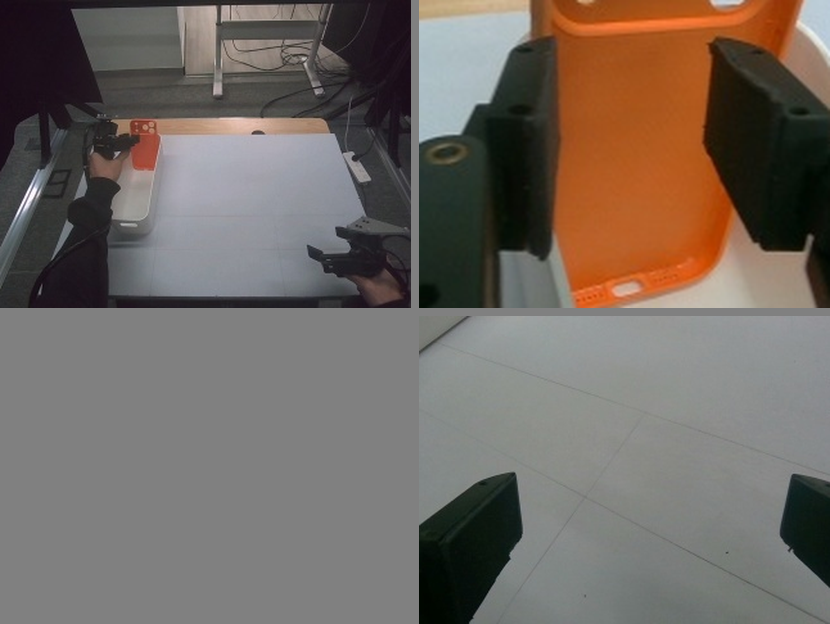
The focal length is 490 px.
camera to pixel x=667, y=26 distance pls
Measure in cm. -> 13.2 cm
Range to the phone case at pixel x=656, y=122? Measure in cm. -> 15.0 cm
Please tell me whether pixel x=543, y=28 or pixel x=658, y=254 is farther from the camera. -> Pixel x=658, y=254
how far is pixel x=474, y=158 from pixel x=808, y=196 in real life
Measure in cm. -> 5.8 cm
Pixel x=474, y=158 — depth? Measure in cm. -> 7.6 cm
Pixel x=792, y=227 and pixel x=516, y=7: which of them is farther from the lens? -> Pixel x=516, y=7
